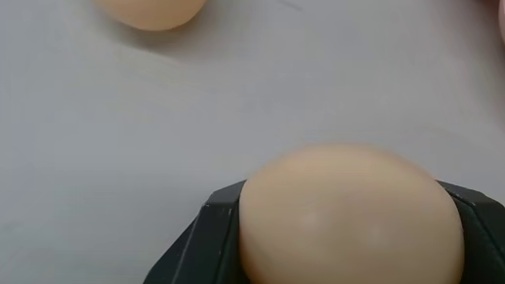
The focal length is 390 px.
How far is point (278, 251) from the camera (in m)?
0.070
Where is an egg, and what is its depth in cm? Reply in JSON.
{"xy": [351, 233], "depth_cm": 6.7}
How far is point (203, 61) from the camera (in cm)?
11.7
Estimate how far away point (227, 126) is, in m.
0.109
